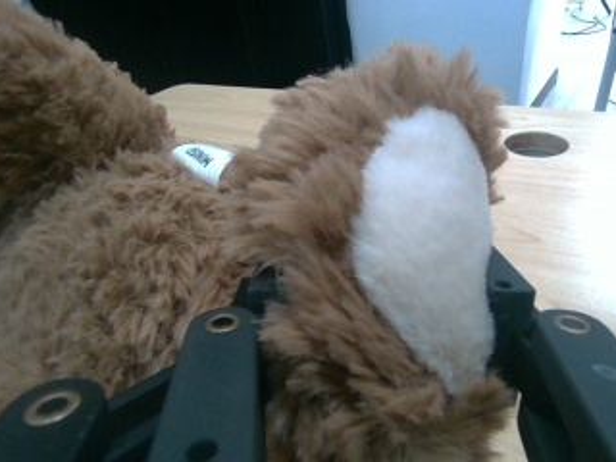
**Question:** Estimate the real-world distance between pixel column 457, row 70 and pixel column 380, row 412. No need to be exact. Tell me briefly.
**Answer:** Looks like 64 mm.

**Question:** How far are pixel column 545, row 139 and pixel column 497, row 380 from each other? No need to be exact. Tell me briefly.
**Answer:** roughly 335 mm

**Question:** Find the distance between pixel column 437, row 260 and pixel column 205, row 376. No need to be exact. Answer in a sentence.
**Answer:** I'd say 42 mm.

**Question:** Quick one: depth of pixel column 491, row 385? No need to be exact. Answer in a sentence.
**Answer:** I'd say 69 mm.

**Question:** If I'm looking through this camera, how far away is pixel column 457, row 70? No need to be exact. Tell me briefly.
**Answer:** Depth: 79 mm.

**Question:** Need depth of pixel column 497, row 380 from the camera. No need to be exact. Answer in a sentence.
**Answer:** It's about 70 mm away.

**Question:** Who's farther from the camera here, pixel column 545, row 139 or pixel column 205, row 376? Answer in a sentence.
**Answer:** Pixel column 545, row 139 is farther.

